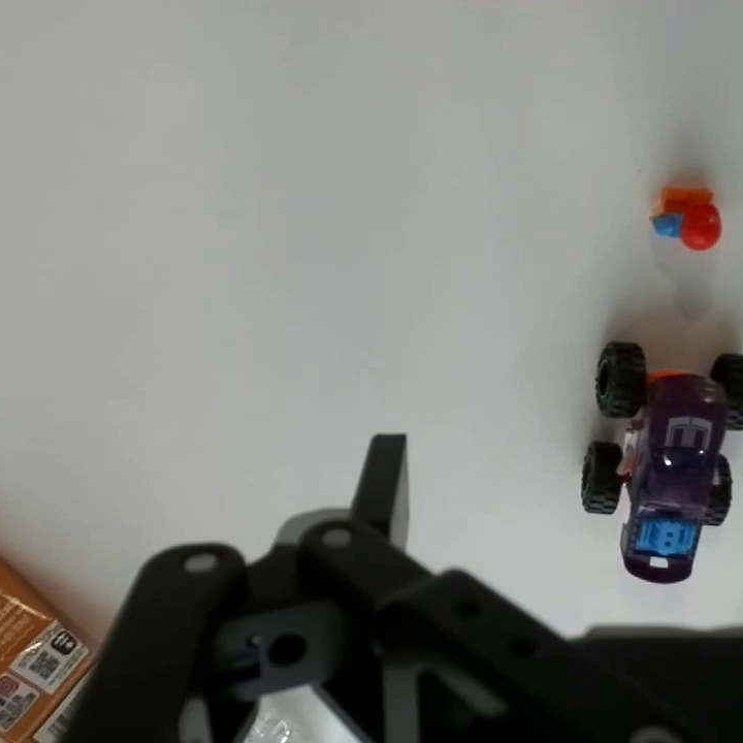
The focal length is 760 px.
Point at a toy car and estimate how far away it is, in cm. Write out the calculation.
Location: (680, 406)
Opposite edges: (648, 580), (678, 371)
Apparent span = sqrt((678 - 648)**2 + (580 - 371)**2) = 211 px
True span ~ 7.2 cm
Distance = focal length * true span / apparent span = 760 * 7.2 / 211 = 25.9 cm
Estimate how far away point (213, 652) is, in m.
0.092
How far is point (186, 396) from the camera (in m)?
0.298
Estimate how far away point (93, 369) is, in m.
0.296
